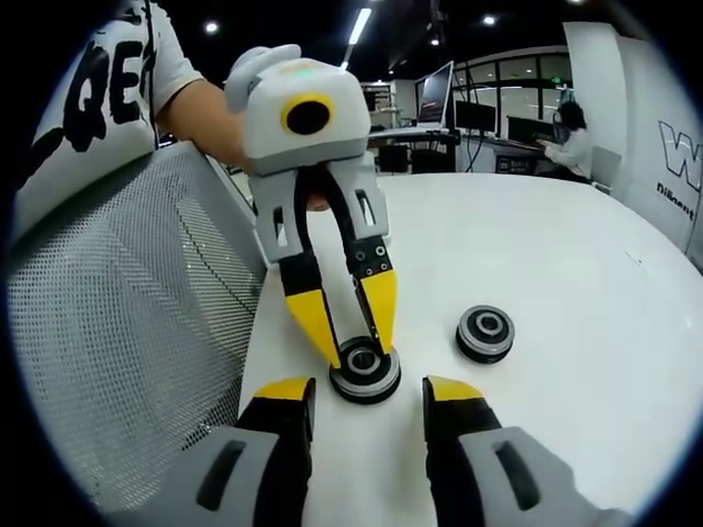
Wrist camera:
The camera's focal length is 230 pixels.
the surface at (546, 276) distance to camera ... 8in
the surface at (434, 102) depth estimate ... 25in
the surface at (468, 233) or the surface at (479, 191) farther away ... the surface at (479, 191)
